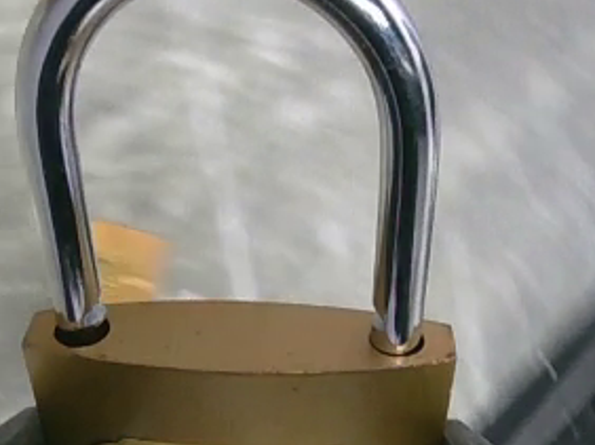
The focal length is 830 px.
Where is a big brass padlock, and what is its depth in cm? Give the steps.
Pixel: (224, 435)
Opposite edges: (51, 244), (428, 234)
Apparent size = √((428 - 51)² + (244 - 234)²) = 377 px
Real size ≈ 5.3 cm
Distance = focal length · real size / apparent size = 830 · 5.3 / 377 = 11.7 cm
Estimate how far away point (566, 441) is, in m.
0.448
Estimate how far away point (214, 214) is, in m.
0.341
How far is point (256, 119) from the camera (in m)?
0.354
